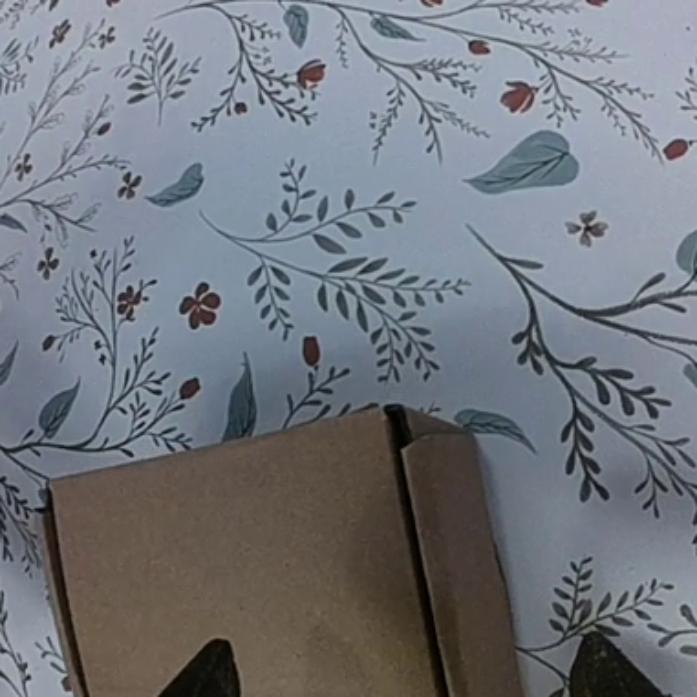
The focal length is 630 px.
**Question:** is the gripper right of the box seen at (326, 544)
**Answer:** Yes

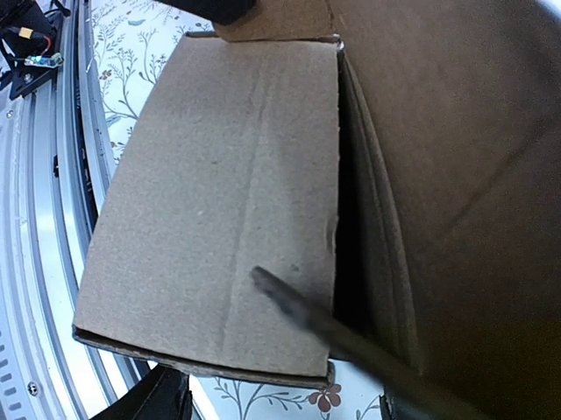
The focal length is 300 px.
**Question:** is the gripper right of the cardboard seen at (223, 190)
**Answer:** Yes

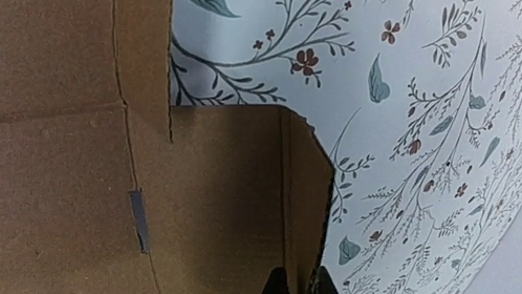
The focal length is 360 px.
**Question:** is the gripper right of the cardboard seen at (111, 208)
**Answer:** Yes

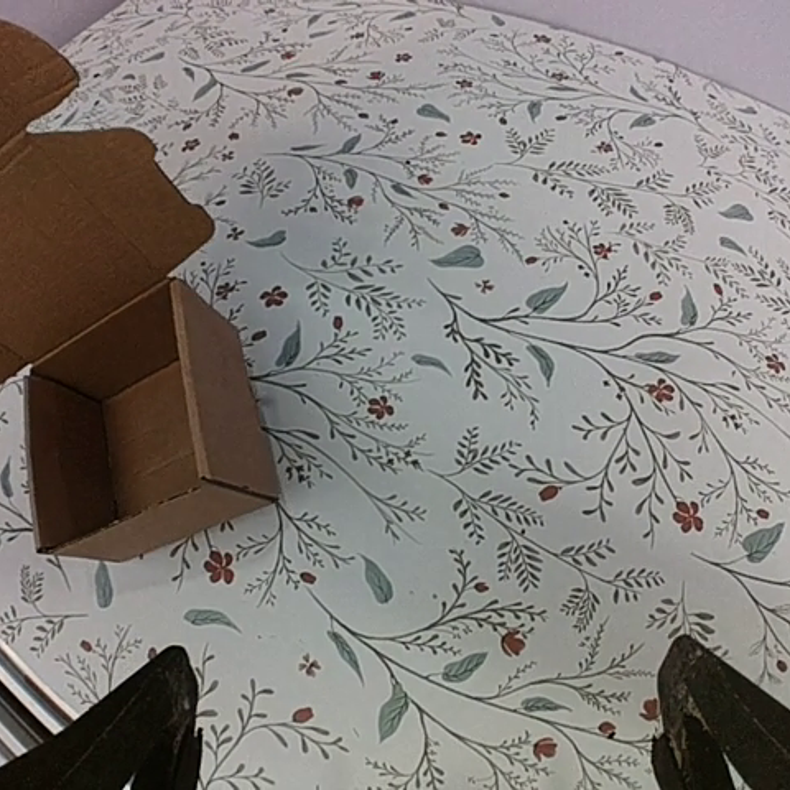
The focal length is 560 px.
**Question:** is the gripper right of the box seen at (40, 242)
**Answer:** Yes

